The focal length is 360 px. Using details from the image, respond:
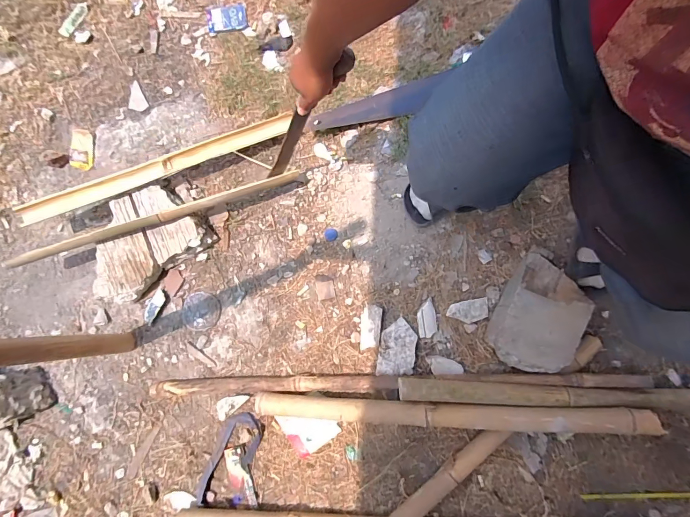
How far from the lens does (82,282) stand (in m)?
0.894

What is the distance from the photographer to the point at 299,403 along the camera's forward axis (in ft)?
2.506

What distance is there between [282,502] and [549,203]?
0.906 metres

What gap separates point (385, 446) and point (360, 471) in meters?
0.074

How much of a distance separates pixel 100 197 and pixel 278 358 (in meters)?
0.565

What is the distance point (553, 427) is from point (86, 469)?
100.0cm

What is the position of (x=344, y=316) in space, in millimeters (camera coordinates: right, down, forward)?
(-2, 134, 838)

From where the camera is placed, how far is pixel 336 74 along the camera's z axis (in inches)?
22.21

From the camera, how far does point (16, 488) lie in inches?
31.66

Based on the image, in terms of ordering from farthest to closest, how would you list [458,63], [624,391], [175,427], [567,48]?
[458,63] > [175,427] > [624,391] > [567,48]

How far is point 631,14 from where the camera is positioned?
0.744 ft

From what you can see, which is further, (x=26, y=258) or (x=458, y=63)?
(x=458, y=63)

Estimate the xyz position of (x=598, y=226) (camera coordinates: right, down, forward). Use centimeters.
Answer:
(26.5, -3.4, 37.8)

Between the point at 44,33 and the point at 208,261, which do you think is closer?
the point at 208,261

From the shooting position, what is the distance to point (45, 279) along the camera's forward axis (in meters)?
0.906

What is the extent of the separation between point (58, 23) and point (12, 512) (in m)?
1.233

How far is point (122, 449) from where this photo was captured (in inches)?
32.25

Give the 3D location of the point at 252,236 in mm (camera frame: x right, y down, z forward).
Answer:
(-232, -56, 902)

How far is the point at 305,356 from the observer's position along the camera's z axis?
0.828m

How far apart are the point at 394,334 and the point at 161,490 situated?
62.0cm

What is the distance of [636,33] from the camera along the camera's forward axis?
0.238 metres

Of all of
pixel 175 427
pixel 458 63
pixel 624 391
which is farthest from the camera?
pixel 458 63

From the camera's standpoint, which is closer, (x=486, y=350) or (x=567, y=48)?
(x=567, y=48)
